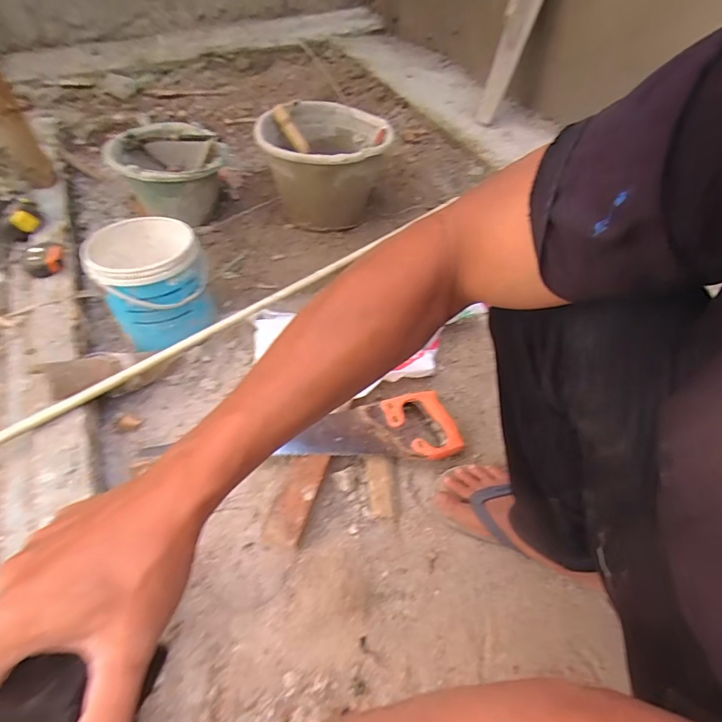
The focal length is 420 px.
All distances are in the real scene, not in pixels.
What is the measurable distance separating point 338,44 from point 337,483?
6.425ft

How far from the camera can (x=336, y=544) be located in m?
0.56

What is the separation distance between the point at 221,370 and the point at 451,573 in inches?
19.73

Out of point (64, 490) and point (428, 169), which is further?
point (428, 169)

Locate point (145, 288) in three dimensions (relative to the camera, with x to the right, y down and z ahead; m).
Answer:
(-0.348, -0.117, 0.672)

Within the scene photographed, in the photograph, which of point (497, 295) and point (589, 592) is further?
point (589, 592)

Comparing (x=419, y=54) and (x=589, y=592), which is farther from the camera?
(x=419, y=54)

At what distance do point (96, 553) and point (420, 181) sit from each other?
1123 millimetres

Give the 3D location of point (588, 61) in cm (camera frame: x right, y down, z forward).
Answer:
(63.2, -83.2, 115.7)

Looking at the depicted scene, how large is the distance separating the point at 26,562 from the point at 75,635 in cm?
4.7

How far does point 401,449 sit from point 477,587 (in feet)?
0.68

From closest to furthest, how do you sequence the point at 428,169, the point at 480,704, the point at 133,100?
1. the point at 480,704
2. the point at 428,169
3. the point at 133,100

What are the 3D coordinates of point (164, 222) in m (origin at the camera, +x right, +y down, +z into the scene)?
(-0.356, -0.251, 0.755)

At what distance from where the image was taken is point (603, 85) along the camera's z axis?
1265 millimetres

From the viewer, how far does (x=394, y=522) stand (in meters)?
0.60

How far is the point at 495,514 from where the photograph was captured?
574mm

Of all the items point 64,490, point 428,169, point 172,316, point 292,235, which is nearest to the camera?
point 64,490

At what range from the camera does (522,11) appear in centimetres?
99.1

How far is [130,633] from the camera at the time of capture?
0.21m

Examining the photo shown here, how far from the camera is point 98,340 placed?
79.4 cm

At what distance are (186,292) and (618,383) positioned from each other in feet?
2.15

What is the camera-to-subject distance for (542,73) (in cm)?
113.7

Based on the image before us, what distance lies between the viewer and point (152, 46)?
1.92 m
